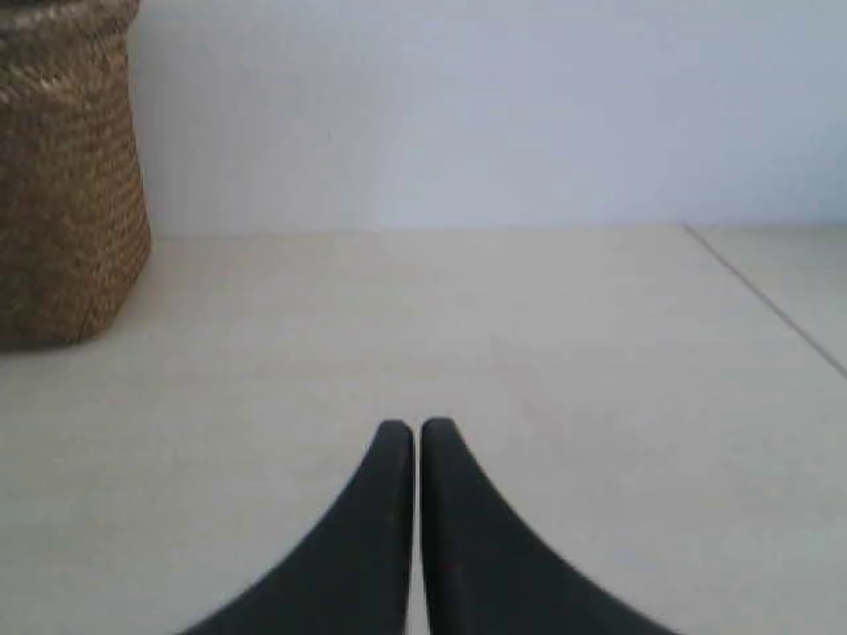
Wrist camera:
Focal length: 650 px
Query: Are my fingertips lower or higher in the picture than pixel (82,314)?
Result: lower
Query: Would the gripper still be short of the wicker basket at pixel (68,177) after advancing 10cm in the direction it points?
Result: yes
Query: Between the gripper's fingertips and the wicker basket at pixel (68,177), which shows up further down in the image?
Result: the gripper's fingertips
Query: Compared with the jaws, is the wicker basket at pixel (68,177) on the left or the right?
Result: left
